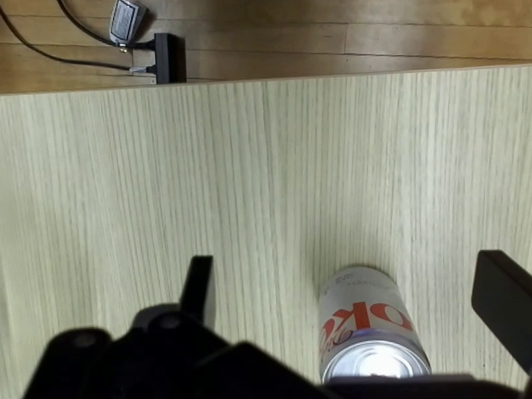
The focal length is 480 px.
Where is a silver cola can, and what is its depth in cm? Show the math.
Location: (369, 336)
Edge pixels: (320, 325), (411, 319)
Span in pixels = √((411 − 320)² + (325 − 319)²) = 91 px
True span ≈ 4.9 cm
Distance = focal length × true span ÷ span in pixels = 480 × 4.9 ÷ 91 = 25.8 cm
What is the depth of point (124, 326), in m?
0.37
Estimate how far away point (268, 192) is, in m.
0.33
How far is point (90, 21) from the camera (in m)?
1.07
